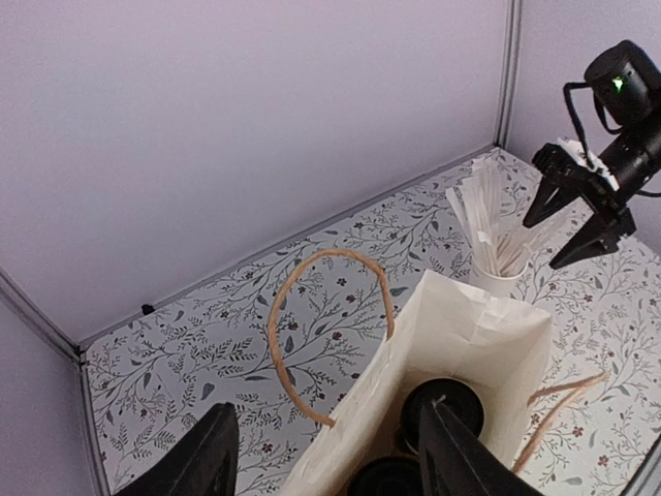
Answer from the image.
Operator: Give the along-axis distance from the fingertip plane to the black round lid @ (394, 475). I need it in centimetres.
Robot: Around 9.7 centimetres to go.
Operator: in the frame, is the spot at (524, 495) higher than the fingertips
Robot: No.
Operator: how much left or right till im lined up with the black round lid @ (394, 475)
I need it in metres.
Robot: Roughly 0.063 metres to the right.
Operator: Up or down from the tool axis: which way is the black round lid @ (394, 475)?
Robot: Shift down.
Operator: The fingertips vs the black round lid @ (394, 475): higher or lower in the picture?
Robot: In the picture, the fingertips appear higher than the black round lid @ (394, 475).
